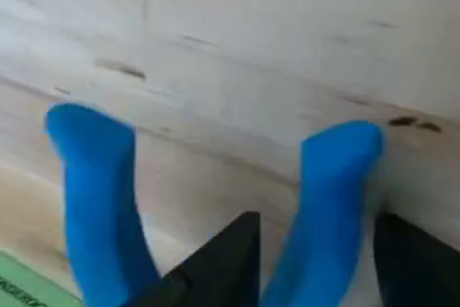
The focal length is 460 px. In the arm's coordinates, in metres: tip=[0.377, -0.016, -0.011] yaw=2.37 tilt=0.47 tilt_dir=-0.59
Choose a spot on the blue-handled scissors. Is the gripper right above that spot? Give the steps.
Blue-handled scissors: at (309, 249)
Where the gripper would land: (319, 232)
Error right in the image: about 0.002 m
Error up in the image: about 0.004 m
Image right, in the arm's axes = (cos(yaw), sin(yaw)) = (cos(2.37), sin(2.37)) = (-0.717, 0.697)
Image up, in the arm's axes = (-sin(yaw), cos(yaw)) = (-0.697, -0.717)
Move = error right * image right + error up * image up = 0.002 * (-0.717, 0.697) + 0.004 * (-0.697, -0.717) = (-0.004, -0.001) m
New position = tip + move = (0.377, -0.016) + (-0.004, -0.001) = (0.373, -0.017) m
Length of the move = sqrt((-0.004)^2 + (-0.001)^2) = 0.004 m
Lined up (within 0.02 m)? 0.004 < 0.02, so yes
